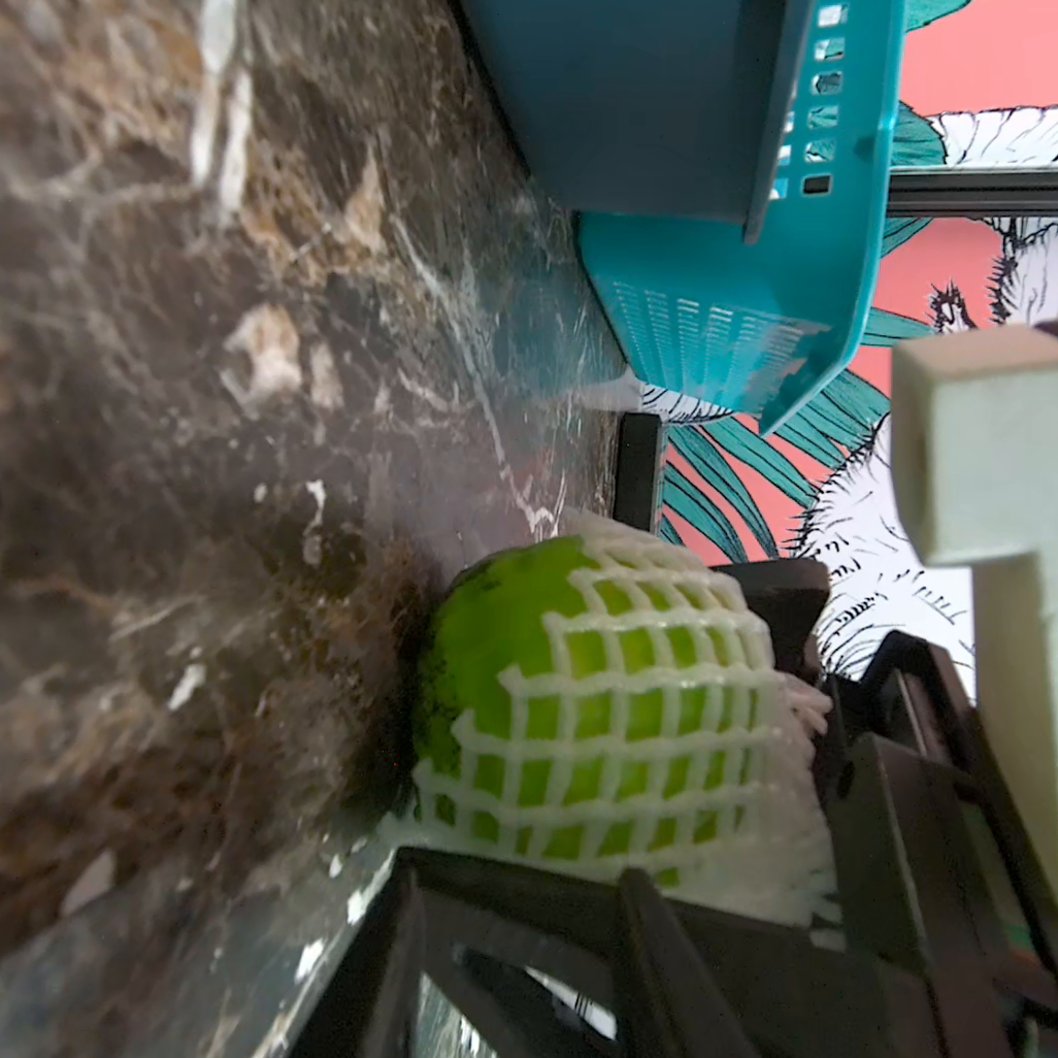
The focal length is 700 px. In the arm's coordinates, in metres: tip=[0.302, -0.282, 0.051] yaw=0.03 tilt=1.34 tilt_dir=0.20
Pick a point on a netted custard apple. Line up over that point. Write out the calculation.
Netted custard apple: at (599, 729)
Where the gripper would land: (273, 857)
Error right in the image ~ 0.031 m
Error up in the image ~ 0.007 m
Image right, in the arm's axes = (cos(yaw), sin(yaw)) = (cos(0.03), sin(0.03)) = (1.000, 0.030)
Image up, in the arm's axes = (-sin(yaw), cos(yaw)) = (-0.030, 1.000)
Move = error right * image right + error up * image up = 0.031 * (1.000, 0.030) + 0.007 * (-0.030, 1.000) = (0.031, 0.008) m
Goal = tip + move = (0.302, -0.282) + (0.031, 0.008) = (0.333, -0.274) m
Length of the move = sqrt(0.031**2 + 0.008**2) = 0.032 m
Lined up to begin with (within 0.02 m)? 0.032 >= 0.02, so no
